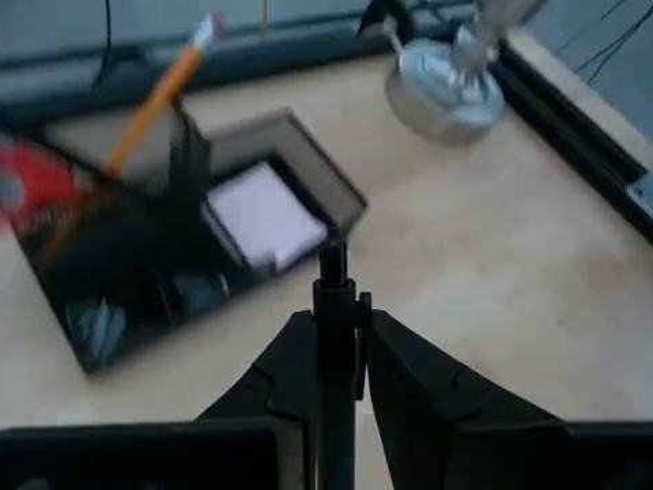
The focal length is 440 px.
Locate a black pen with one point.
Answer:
[332,266]

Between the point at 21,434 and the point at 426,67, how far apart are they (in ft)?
1.598

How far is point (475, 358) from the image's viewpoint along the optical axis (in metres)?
0.338

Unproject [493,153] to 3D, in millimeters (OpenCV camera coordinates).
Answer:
(179, -99, 487)

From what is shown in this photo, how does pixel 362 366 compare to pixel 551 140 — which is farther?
pixel 551 140

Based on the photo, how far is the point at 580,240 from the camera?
1.490 feet

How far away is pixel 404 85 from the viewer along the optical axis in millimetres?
454

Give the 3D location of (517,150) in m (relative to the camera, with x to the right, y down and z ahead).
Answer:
(0.213, -0.105, 0.505)

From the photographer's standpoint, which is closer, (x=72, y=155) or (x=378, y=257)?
(x=72, y=155)

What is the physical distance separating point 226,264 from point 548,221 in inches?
13.28

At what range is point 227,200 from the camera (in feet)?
1.098

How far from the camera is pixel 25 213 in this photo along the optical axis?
16.6 centimetres

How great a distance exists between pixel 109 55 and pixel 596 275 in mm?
1649

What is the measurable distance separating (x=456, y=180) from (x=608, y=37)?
328.3 cm

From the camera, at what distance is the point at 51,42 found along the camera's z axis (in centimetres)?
145.9

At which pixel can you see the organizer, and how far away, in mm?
[134,294], 260 mm

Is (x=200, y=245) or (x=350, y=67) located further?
(x=350, y=67)

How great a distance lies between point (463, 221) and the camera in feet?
1.358

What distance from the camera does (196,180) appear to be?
0.254 meters

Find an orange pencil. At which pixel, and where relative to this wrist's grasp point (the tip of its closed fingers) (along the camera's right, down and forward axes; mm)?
[155, 101], offset (-96, -98, 122)
